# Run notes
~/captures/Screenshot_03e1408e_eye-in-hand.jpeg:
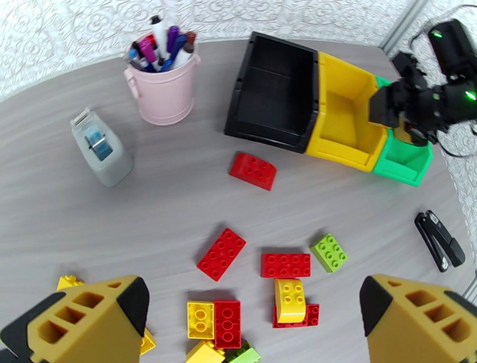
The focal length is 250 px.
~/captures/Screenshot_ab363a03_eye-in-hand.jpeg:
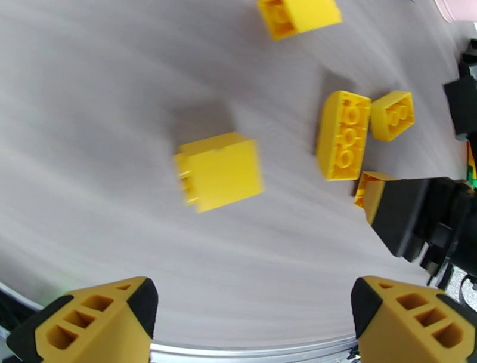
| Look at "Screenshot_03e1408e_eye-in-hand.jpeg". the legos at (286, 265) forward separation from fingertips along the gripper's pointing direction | 16.0 cm |
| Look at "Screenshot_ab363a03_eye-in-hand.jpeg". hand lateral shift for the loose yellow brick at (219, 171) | left by 1.6 cm |
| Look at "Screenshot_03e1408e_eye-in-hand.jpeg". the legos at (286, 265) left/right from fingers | right by 4.9 cm |
